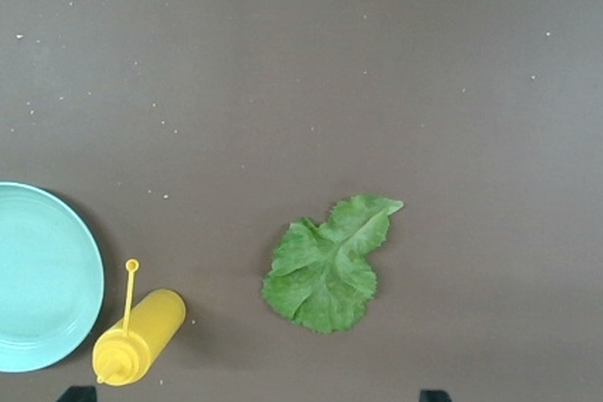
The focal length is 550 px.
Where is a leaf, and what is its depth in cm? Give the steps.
Location: (327, 263)
Edge pixels: (306, 327), (349, 198)
Apparent size = sqrt((349 - 306)**2 + (327 - 198)**2) = 136 px
Physical size ~ 14.4 cm
Depth = focal length * physical size / apparent size = 550 * 14.4 / 136 = 58.2 cm
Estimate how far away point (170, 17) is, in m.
0.560
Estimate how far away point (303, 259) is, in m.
0.567
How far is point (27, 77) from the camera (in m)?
0.566
